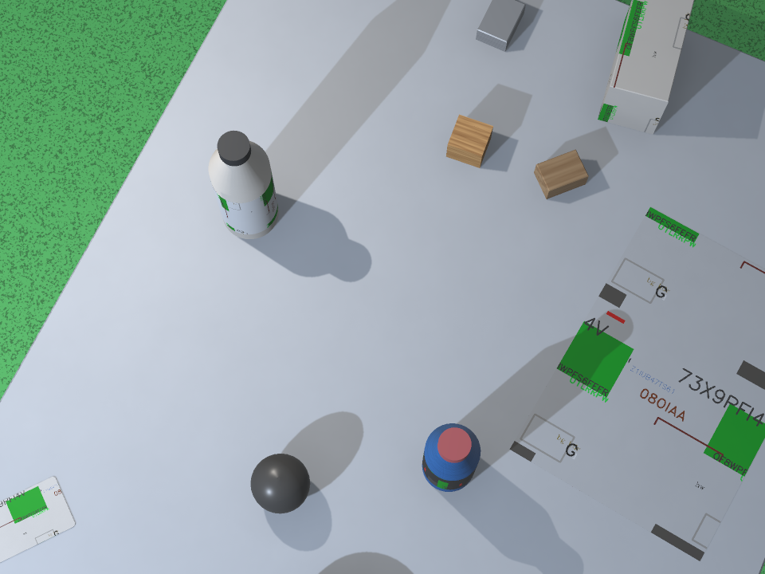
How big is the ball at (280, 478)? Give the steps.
Real size ≈ 5.5 cm
Endpoints: (280, 454), (280, 513)
Size in the image = 513 - 454 = 59 px
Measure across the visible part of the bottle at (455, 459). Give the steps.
Real size ≈ 5.0 cm
Endpoints: (425, 449), (476, 466)
Size in the image = √((476 - 425)² + (466 - 449)²) = 54 px
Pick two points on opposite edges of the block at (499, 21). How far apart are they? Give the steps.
Real size ≈ 3.6 cm
Endpoints: (485, 14), (515, 29)
Size in the image = √((515 - 485)² + (29 - 14)²) = 34 px
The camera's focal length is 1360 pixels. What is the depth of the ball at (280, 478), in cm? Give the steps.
Depth = focal length · real size / size in the image = 1360 · 5.5 / 59 = 126.8 cm
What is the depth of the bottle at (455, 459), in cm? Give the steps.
Depth = focal length · real size / size in the image = 1360 · 5.0 / 54 = 125.9 cm
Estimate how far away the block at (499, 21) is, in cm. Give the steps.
Depth = focal length · real size / size in the image = 1360 · 3.6 / 34 = 144.0 cm
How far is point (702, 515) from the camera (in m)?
1.32
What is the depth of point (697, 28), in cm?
218.6
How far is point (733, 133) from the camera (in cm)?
143.8
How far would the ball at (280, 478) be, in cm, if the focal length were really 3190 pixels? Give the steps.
Depth = focal length · real size / size in the image = 3190 · 5.5 / 59 = 297.4 cm
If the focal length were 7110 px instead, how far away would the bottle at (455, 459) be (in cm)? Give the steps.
Depth = focal length · real size / size in the image = 7110 · 5.0 / 54 = 658.3 cm
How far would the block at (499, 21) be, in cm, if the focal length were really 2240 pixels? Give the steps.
Depth = focal length · real size / size in the image = 2240 · 3.6 / 34 = 237.2 cm
